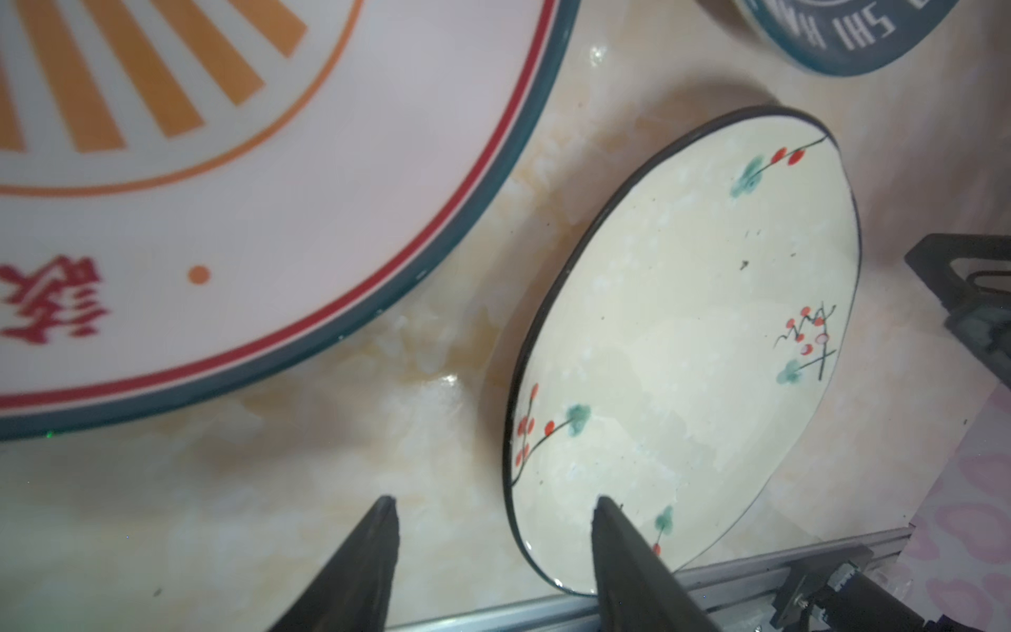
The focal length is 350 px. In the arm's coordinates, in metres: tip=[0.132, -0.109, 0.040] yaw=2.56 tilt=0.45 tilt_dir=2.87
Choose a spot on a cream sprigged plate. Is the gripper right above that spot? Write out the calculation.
Cream sprigged plate: at (679, 356)
Where the gripper would land: (445, 436)
Error right in the picture ≈ 0.104 m
Error up in the picture ≈ 0.013 m
Picture right, in the arm's axes = (cos(yaw), sin(yaw)) = (cos(2.56), sin(2.56)) = (-0.836, 0.549)
Picture up, in the arm's axes = (-sin(yaw), cos(yaw)) = (-0.549, -0.836)
Move = error right × picture right + error up × picture up = 0.104 × (-0.836, 0.549) + 0.013 × (-0.549, -0.836) = (-0.094, 0.046) m
New position = tip + move = (0.132, -0.109) + (-0.094, 0.046) = (0.038, -0.063) m
Length of the move = √((-0.094)² + 0.046²) = 0.105 m
Lined up (within 0.02 m)? 0.105 ≥ 0.02, so no
